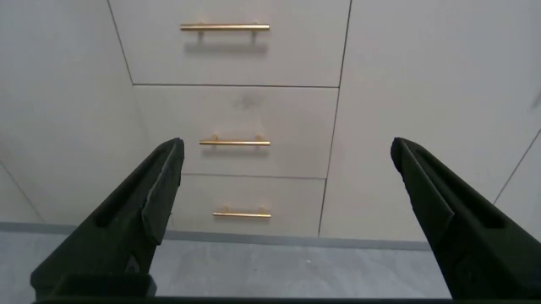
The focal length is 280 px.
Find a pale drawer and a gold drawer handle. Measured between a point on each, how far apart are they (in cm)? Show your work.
Pale drawer: at (290, 55), depth ≈ 45.5 cm
Gold drawer handle: at (224, 214), depth ≈ 71.9 cm
Difference in the image plane ≈ 35.6 cm
Depth difference = 71.9 - 45.5 = 26.4 cm
Distance = √(difference in the image plane² + depth difference²) = √(35.6² + 26.4²) = 44.3 cm
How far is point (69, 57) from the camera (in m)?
0.475
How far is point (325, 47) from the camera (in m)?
0.445
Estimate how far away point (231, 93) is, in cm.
50.0
